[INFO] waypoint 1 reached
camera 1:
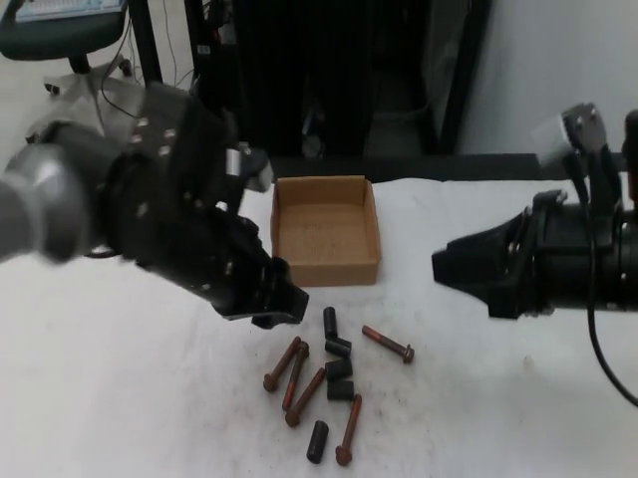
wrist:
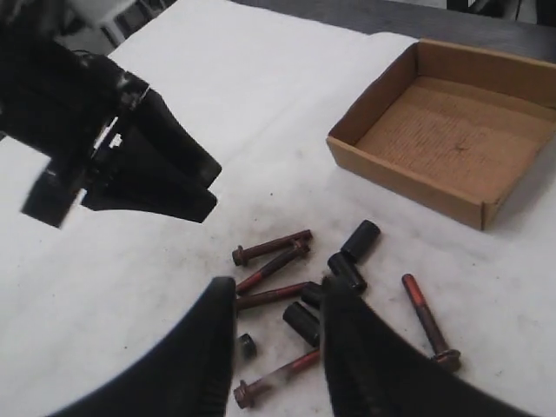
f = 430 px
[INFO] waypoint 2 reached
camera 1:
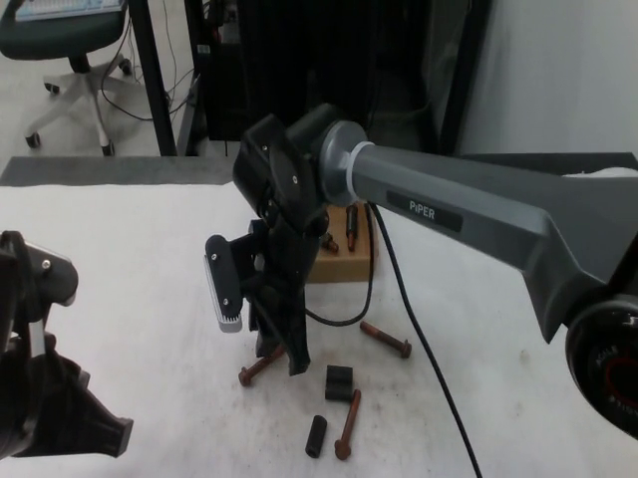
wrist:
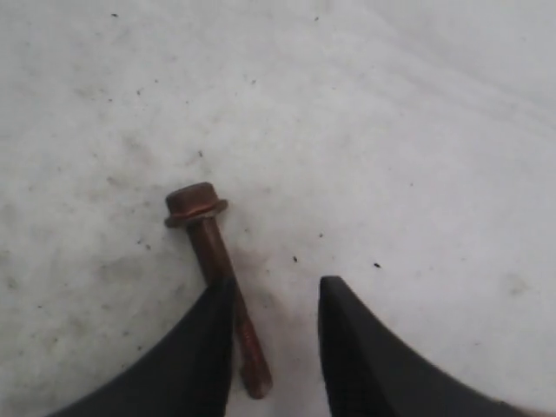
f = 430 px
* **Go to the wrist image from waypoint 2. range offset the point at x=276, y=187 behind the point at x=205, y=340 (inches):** 2.5
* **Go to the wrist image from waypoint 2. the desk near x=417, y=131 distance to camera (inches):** 6.0
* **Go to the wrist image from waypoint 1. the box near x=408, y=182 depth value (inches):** 14.2
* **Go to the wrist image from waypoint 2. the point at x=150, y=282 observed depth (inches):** 5.5
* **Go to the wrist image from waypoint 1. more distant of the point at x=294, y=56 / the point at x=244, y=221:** point at x=294, y=56
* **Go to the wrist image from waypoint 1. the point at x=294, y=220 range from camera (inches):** 16.0
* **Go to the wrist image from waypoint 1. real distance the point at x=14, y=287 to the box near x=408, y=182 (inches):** 17.0
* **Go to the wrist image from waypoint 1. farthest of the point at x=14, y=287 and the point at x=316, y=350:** point at x=14, y=287
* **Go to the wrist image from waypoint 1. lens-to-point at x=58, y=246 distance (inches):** 19.3
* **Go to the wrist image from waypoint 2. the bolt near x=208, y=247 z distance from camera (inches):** 5.3
